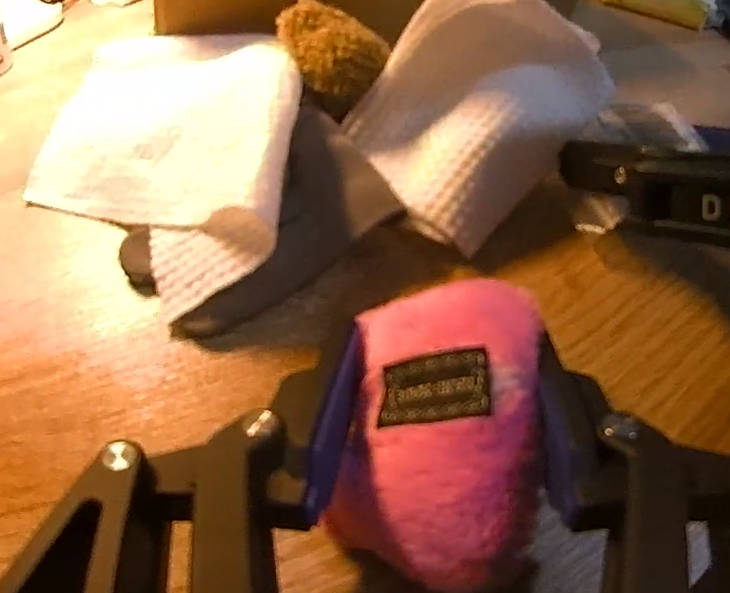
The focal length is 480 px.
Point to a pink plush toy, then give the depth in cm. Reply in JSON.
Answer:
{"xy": [440, 461], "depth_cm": 9.1}

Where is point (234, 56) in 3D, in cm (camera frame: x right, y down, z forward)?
(-5.7, -9.5, 17.6)

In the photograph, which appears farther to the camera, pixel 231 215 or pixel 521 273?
pixel 521 273

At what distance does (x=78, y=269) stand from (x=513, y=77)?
6.82 inches

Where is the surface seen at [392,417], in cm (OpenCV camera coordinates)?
(0.5, 2.5, 9.9)

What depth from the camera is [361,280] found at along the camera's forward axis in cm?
15.6

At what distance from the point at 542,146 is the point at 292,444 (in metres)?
0.137

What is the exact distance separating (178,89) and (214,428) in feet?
0.422

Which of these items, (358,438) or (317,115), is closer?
(358,438)

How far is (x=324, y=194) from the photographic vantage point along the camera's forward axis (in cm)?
15.3

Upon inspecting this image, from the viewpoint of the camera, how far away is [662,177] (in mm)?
104

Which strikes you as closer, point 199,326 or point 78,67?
point 199,326

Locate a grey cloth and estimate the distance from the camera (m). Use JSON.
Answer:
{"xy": [313, 225], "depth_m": 0.149}

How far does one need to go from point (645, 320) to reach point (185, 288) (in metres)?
0.152

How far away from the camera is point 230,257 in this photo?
0.136 meters

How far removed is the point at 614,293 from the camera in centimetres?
15.6

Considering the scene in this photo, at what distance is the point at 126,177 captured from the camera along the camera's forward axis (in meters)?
0.161

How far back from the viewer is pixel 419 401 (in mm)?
97

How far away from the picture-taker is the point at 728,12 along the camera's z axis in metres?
1.300
